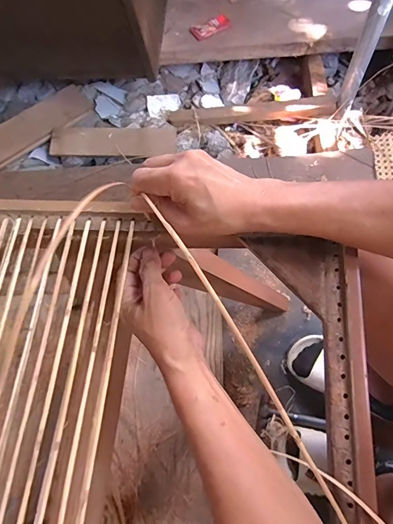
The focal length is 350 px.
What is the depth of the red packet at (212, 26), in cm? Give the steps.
Opposite edges: (192, 35), (229, 20)
Real size ≈ 13.1 cm
Size in pixels = √((229 - 192)² + (35 - 20)²) = 40 px
Depth = focal length × real size / size in pixels = 350 × 13.1 / 40 = 114.6 cm
